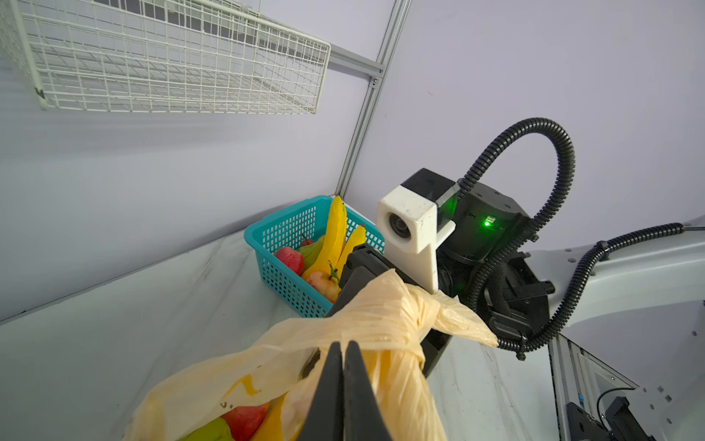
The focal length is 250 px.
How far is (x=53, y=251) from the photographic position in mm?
336

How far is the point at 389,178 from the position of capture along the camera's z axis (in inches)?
31.91

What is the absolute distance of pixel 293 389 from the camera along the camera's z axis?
11.5 cm

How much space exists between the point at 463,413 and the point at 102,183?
2.105 feet

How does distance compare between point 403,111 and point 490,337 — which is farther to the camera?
point 403,111

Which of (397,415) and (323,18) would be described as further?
(323,18)

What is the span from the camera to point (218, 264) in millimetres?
486

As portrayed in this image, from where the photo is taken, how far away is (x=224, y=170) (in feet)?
1.61

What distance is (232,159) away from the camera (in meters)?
0.49

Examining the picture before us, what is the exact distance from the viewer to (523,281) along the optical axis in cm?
24.4

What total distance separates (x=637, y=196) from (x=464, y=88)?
420 millimetres

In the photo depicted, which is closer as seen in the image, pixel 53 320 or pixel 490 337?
pixel 490 337

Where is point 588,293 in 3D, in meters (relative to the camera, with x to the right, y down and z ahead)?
(0.216, 0.064, 0.221)

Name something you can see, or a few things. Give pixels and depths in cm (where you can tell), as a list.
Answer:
- banana [271,420]
- pear [209,431]
- strawberry [290,259]
- teal basket [285,229]: 52.1 cm
- knot [404,309]: 13.4 cm

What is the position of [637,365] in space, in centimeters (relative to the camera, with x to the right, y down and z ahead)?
(69.7, 33.2, 59.4)

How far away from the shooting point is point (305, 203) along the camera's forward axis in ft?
1.85

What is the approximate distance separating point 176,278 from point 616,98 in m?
0.90

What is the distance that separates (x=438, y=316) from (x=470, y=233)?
85 mm
